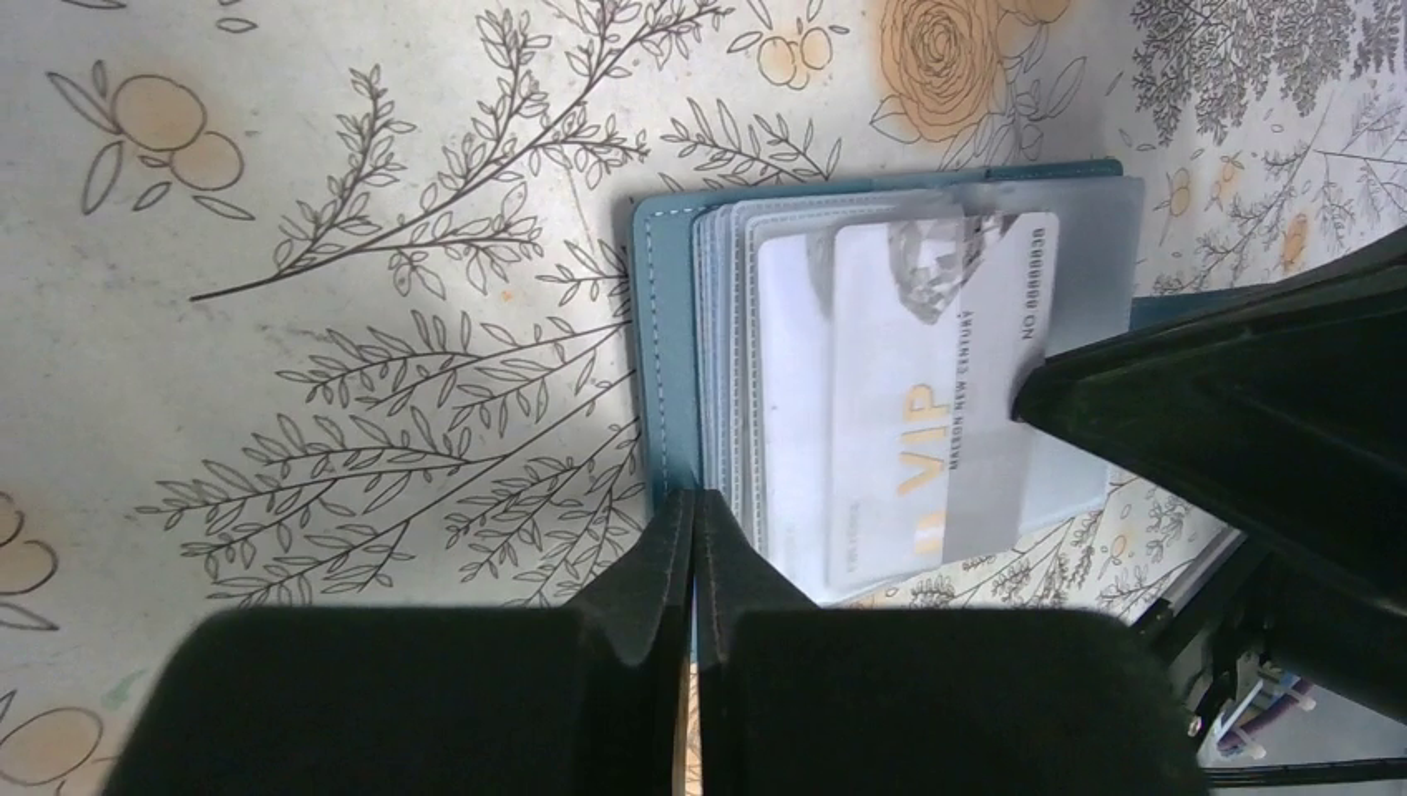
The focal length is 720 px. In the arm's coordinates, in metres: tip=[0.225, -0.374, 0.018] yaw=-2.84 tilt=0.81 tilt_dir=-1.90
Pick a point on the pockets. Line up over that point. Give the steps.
Pockets: at (739, 349)
Going straight down, the gripper lands at: (680, 485)
Gap right in the image: about 0.005 m
Gap up in the image: about 0.031 m
Image right, in the arm's axes = (cos(yaw), sin(yaw)) = (cos(-2.84), sin(-2.84)) = (-0.955, -0.297)
Image up, in the arm's axes = (-sin(yaw), cos(yaw)) = (0.297, -0.955)
Move = gap right * image right + gap up * image up = 0.005 * (-0.955, -0.297) + 0.031 * (0.297, -0.955) = (0.004, -0.031) m
Target = tip + move = (0.225, -0.374) + (0.004, -0.031) = (0.229, -0.405) m
Distance to move = sqrt(0.004^2 + (-0.031)^2) = 0.031 m
Lined up before the move (within 0.02 m)? 0.031 >= 0.02, so no
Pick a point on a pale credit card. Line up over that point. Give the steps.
Pale credit card: at (929, 398)
Going straight down, the gripper lands at: (680, 485)
Gap right in the image: about 0.052 m
Gap up in the image: about 0.017 m
Image right, in the arm's axes = (cos(yaw), sin(yaw)) = (cos(-2.84), sin(-2.84)) = (-0.955, -0.297)
Image up, in the arm's axes = (-sin(yaw), cos(yaw)) = (0.297, -0.955)
Move = gap right * image right + gap up * image up = 0.052 * (-0.955, -0.297) + 0.017 * (0.297, -0.955) = (-0.045, -0.032) m
Target = tip + move = (0.225, -0.374) + (-0.045, -0.032) = (0.180, -0.406) m
Distance to move = sqrt((-0.045)^2 + (-0.032)^2) = 0.055 m
Lined up before the move (within 0.02 m)? 0.055 >= 0.02, so no
